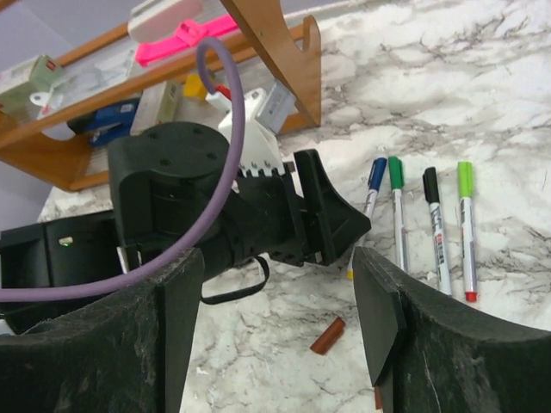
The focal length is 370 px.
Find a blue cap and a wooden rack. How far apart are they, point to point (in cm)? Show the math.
Blue cap: pixel (380, 163), depth ≈ 41.6 cm
Wooden rack: pixel (53, 159), depth ≈ 64.8 cm
Difference across the image ≈ 52.0 cm
Depth difference = 64.8 - 41.6 = 23.2 cm
Total distance = √(difference across the image² + depth difference²) = √(52.0² + 23.2²) = 56.9 cm
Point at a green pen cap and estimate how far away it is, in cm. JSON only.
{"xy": [464, 165], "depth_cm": 37.4}
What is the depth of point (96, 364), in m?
0.07
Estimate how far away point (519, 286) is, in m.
0.32
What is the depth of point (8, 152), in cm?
57.9
